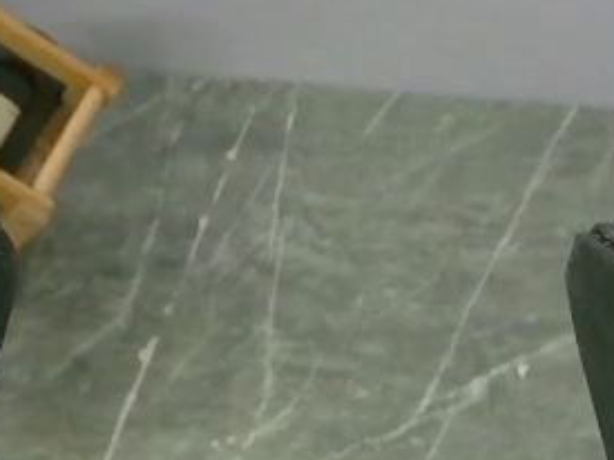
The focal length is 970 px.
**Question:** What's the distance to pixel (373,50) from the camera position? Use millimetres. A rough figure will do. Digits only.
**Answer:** 822

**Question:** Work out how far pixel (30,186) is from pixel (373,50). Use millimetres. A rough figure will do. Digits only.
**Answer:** 326

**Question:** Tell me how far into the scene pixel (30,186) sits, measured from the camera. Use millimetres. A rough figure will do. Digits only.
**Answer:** 637

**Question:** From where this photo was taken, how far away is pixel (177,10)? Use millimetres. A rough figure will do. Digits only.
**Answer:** 847

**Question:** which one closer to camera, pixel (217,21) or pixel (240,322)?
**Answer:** pixel (240,322)

